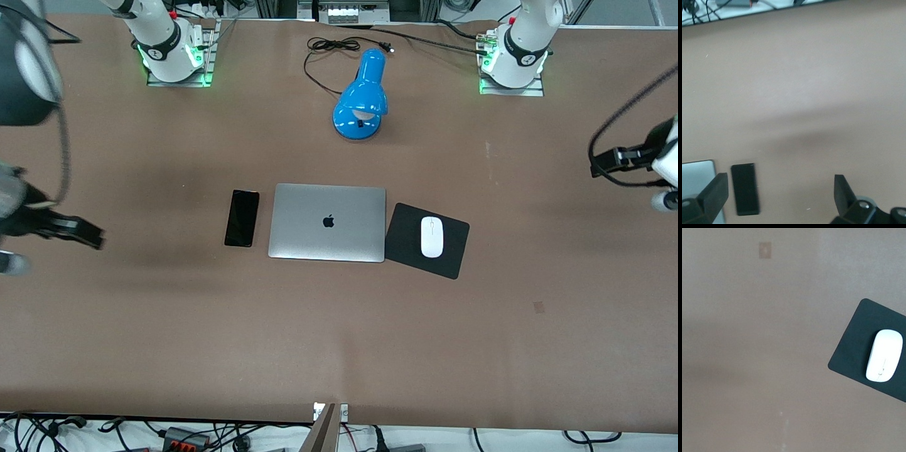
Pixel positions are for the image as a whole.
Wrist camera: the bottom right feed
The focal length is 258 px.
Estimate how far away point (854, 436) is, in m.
0.60
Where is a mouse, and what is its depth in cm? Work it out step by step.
Location: (883, 354)
Edges: (877, 382), (892, 330)
Size in the image = √((892 - 877)² + (382 - 330)²) = 54 px
Actual size ≈ 11.2 cm
Distance from the camera = focal length · actual size / size in the image = 258 · 11.2 / 54 = 53.5 cm
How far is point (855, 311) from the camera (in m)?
0.52
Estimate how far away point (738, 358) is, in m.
0.57
